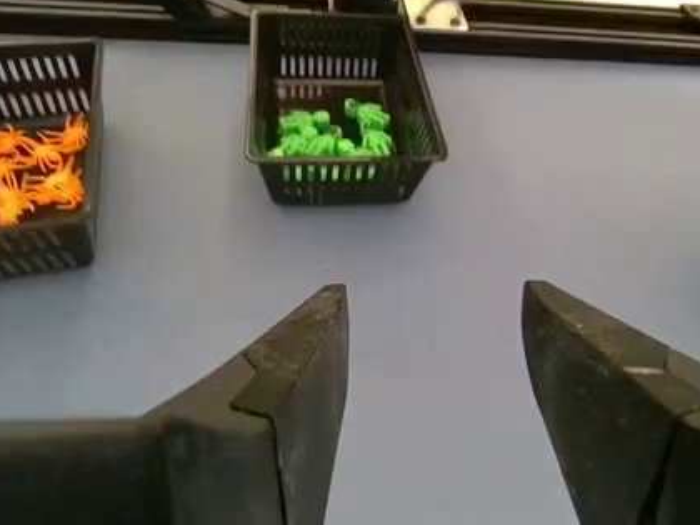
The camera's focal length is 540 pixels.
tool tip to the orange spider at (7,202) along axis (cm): 19.4
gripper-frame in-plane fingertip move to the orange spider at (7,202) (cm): 22.4 left, 4.2 down
